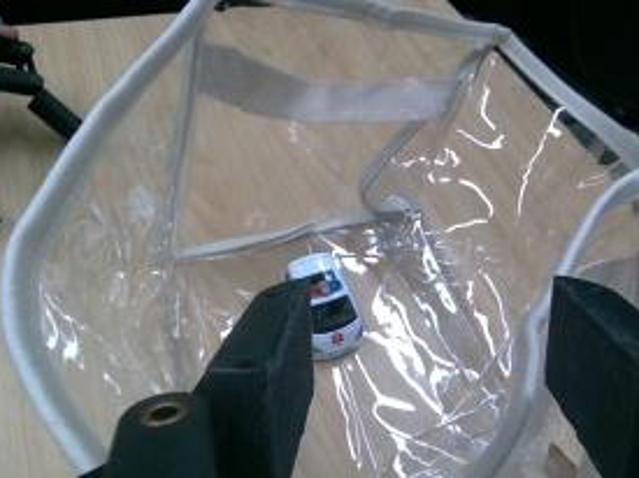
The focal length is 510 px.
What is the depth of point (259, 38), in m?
0.494
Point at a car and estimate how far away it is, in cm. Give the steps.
Location: (338, 323)
Edge pixels: (307, 255), (343, 353)
Size in pixels = √((343 − 307)² + (353 − 255)²) = 104 px
Physical size ≈ 6.4 cm
Distance = focal length × physical size ÷ size in pixels = 510 × 6.4 ÷ 104 = 31.4 cm
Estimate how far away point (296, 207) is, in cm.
38.1
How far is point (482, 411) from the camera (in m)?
0.313
